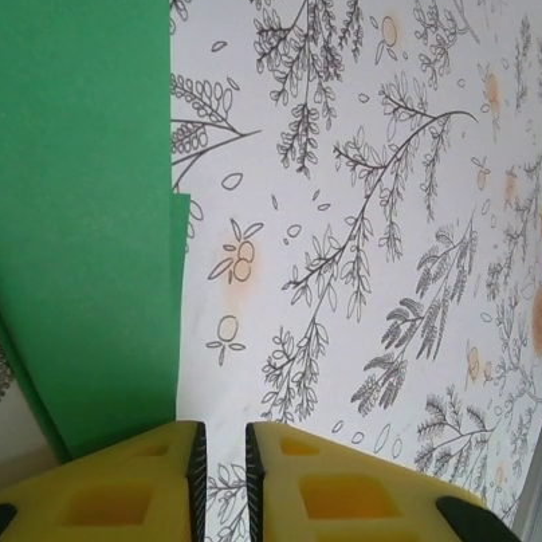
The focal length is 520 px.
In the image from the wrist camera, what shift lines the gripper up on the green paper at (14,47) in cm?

2.9 centimeters left / 6.6 centimeters up.

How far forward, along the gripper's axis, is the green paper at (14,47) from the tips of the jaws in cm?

0.6 centimeters.

